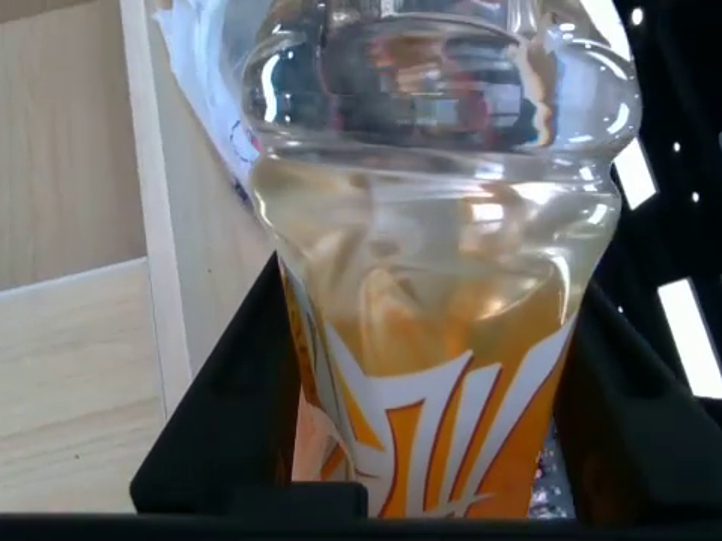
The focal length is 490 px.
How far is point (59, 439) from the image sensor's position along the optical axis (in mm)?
299

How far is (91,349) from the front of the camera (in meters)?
0.309

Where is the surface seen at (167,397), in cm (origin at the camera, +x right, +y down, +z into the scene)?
(-11.1, 7.3, 28.7)

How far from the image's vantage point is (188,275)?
0.320 meters

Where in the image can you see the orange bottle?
[432,302]

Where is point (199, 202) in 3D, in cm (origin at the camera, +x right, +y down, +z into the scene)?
(-11.9, -5.0, 36.9)

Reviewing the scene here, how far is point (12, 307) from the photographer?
0.325 m

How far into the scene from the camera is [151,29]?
1.209ft

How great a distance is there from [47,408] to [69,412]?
16 millimetres

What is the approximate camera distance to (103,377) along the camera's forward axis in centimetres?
30.3

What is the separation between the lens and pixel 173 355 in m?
0.293

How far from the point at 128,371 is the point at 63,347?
0.157 ft

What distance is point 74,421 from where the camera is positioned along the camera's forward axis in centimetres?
30.0

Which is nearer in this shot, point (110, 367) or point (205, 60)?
point (110, 367)

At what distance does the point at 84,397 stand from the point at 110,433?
0.028 meters

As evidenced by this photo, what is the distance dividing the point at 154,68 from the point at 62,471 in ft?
0.879
